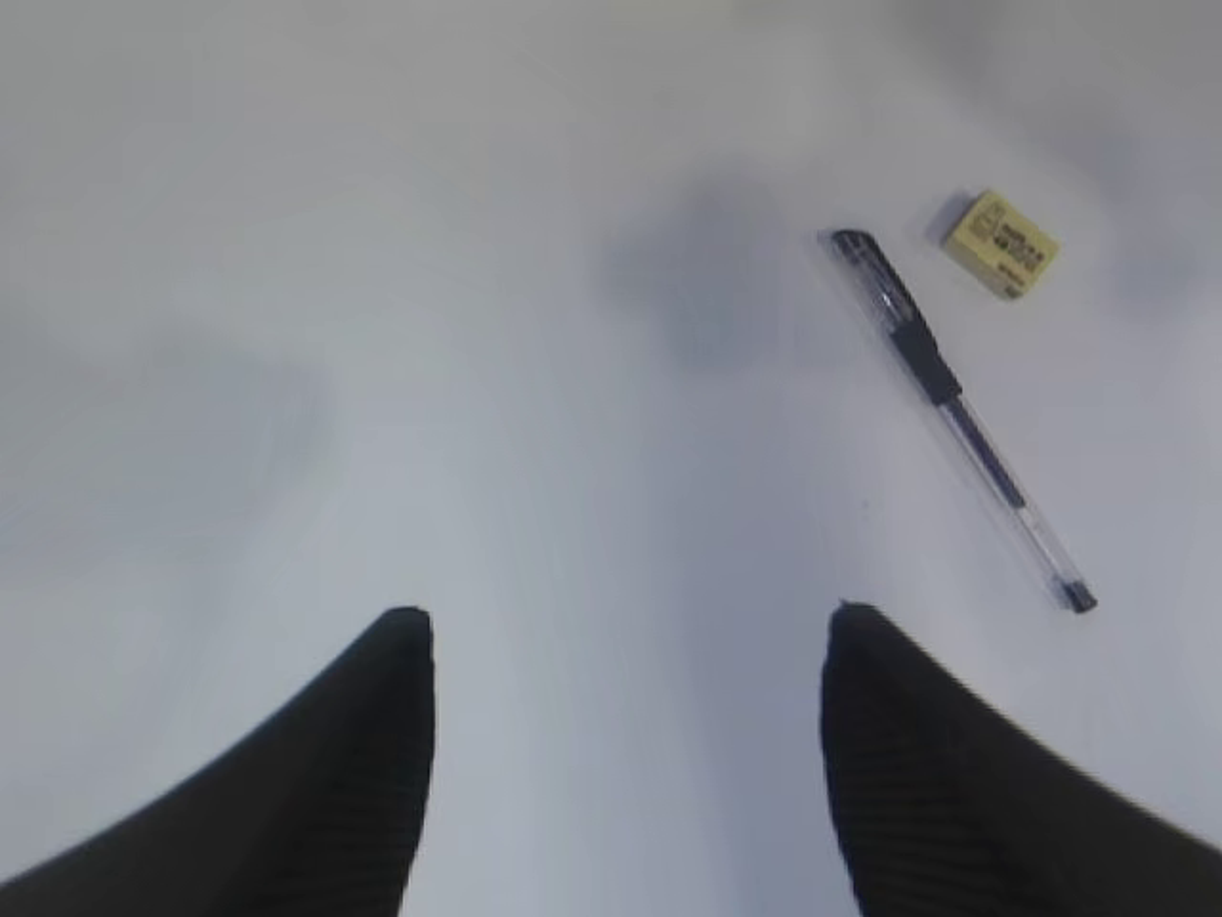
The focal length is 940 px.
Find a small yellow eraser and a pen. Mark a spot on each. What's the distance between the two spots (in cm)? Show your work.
Small yellow eraser: at (1003, 249), depth ≈ 31.9 cm
Pen: at (892, 304), depth ≈ 31.9 cm
Gap across the image ≈ 4.1 cm
Depth gap = 31.9 - 31.9 = 0.0 cm
Total distance = √(gap across the image² + depth gap²) = √(4.1² + 0.0²) = 4.1 cm
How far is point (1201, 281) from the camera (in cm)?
33.5
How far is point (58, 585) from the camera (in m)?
0.30
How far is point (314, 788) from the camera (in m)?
0.08
